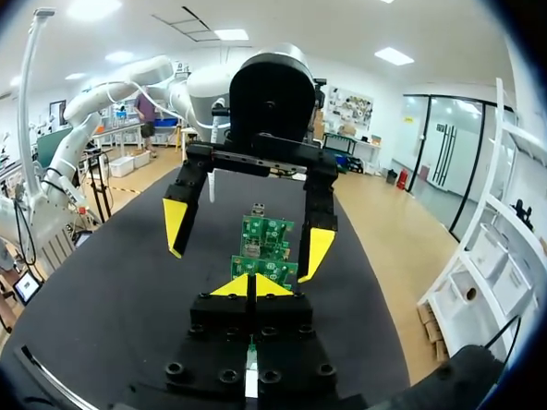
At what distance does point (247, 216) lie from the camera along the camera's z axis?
24.6cm

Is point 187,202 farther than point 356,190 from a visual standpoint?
No

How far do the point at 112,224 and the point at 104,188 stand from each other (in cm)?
125.5

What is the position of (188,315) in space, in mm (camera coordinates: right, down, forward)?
(-127, 170, 242)

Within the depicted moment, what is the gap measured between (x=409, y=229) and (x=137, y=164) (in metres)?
4.390

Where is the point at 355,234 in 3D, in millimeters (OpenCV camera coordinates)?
(236, 83, 523)

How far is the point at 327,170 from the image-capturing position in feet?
0.517

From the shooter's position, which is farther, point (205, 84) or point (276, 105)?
point (205, 84)

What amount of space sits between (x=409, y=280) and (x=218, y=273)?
176.1 centimetres

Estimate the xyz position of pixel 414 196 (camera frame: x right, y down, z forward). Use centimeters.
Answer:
(314.8, -19.2, 351.6)

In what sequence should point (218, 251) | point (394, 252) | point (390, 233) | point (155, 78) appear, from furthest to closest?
point (390, 233), point (394, 252), point (155, 78), point (218, 251)

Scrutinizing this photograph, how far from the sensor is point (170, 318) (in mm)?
228

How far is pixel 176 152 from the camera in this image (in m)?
3.716

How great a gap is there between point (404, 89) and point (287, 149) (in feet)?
18.334

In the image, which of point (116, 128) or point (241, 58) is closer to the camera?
point (116, 128)

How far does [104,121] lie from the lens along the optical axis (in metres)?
3.492

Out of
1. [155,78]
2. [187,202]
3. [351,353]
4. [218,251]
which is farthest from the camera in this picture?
[155,78]

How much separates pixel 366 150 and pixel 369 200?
216.1 cm

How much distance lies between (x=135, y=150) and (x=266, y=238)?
392.0cm

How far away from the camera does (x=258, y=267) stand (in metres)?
0.184

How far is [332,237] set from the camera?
129 mm

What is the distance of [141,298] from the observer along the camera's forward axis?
0.785 ft

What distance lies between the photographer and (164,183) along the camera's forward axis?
0.624m
